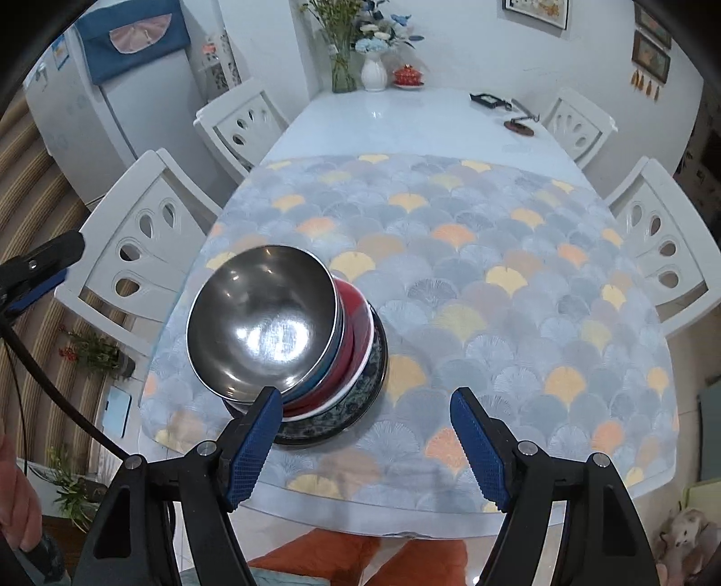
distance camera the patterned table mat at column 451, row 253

Roughly 13.1 inches

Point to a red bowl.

column 358, row 334

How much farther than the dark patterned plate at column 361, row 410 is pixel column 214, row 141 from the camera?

Roughly 10.1 inches

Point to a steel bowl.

column 262, row 325

